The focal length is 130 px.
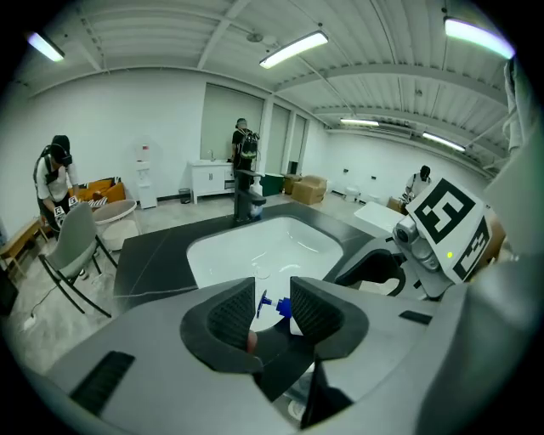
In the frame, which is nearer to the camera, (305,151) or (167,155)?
(167,155)

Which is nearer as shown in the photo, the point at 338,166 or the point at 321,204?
the point at 321,204

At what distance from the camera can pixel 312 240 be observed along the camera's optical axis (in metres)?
0.518

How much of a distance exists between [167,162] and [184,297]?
10.840ft

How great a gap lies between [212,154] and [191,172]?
813 mm

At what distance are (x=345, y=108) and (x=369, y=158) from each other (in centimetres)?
213.1

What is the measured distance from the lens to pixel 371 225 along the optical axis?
125.1cm

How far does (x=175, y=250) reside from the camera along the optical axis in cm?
29.9

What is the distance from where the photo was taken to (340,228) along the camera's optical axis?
55.5cm

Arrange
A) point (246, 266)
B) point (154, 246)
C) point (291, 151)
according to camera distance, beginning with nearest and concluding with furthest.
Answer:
point (154, 246)
point (246, 266)
point (291, 151)

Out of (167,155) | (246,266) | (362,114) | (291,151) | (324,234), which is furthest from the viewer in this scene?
(291,151)

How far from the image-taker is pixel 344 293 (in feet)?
0.221

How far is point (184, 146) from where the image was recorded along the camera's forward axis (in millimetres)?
2317

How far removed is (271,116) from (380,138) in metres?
4.151

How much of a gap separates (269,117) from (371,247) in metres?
4.383

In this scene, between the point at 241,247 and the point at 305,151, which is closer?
the point at 241,247

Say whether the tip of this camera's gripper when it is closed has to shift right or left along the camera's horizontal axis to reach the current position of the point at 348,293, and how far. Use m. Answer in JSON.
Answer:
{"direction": "right", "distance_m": 0.040}

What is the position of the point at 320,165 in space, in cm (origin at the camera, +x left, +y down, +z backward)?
(-217.1, -231.9, -544.9)

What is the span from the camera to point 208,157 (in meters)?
2.826

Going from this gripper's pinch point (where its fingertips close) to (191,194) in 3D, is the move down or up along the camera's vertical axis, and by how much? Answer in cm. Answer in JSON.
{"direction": "up", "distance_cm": 54.5}

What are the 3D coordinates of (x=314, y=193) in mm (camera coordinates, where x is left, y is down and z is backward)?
(-1123, -613, -3345)

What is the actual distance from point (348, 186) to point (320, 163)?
1607mm

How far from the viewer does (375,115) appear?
8.658ft

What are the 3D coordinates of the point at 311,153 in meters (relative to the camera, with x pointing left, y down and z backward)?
(-1.606, -2.576, -4.857)

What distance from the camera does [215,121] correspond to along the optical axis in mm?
2544

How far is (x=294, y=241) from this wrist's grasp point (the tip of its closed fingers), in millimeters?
454

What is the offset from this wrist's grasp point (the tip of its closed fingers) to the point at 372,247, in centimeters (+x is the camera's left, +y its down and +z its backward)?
(-14.1, -0.6, -5.0)
